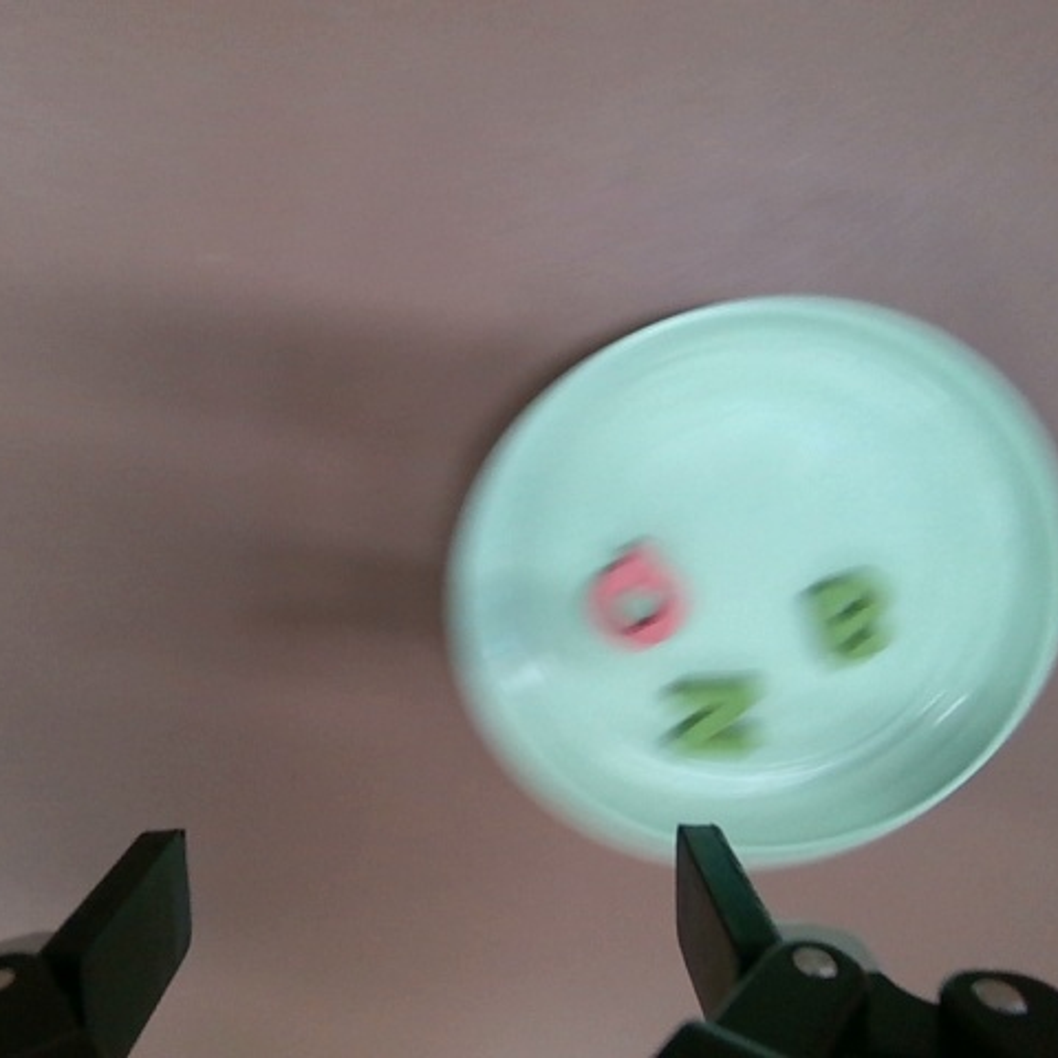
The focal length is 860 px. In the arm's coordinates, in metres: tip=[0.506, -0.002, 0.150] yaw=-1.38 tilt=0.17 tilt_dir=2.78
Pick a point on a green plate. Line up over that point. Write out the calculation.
Green plate: pixel (981, 461)
Where the gripper would land: (487, 606)
Gap right in the image ≈ 0.163 m
Gap up in the image ≈ 0.048 m
Image right, in the arm's axes = (cos(yaw), sin(yaw)) = (cos(-1.38), sin(-1.38)) = (0.190, -0.982)
Image up, in the arm's axes = (-sin(yaw), cos(yaw)) = (0.982, 0.190)
Move = gap right * image right + gap up * image up = 0.163 * (0.190, -0.982) + 0.048 * (0.982, 0.190) = (0.078, -0.151) m
Target = tip + move = (0.506, -0.002) + (0.078, -0.151) = (0.584, -0.153) m
Length of the move = sqrt(0.078^2 + (-0.151)^2) = 0.170 m
Already lined up (within 0.02 m)? 0.170 >= 0.02, so no
